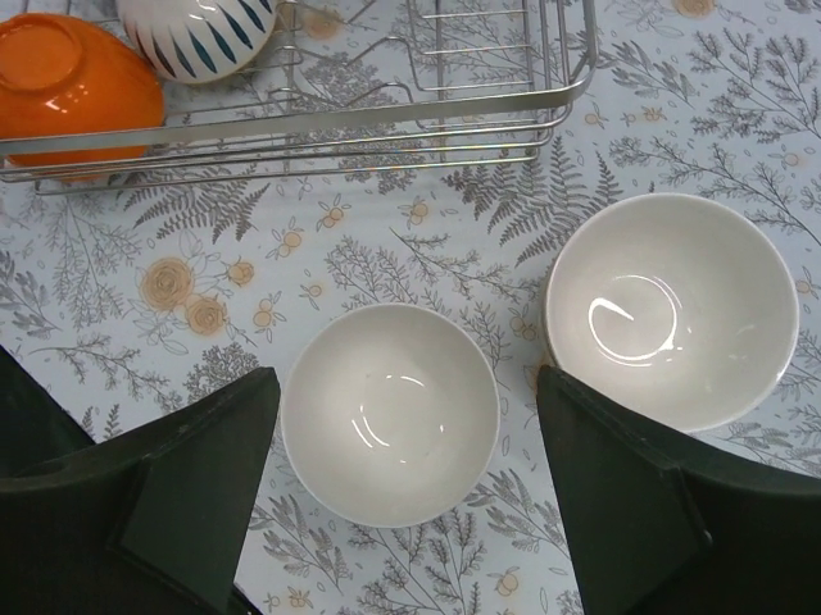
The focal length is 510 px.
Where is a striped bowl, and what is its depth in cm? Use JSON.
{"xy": [198, 41], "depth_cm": 33.5}
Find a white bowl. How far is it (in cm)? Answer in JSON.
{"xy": [389, 406], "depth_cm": 32.9}
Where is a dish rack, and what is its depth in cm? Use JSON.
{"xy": [391, 89], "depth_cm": 38.1}
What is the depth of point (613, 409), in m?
0.105
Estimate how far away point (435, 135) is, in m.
0.369
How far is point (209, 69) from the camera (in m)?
0.355
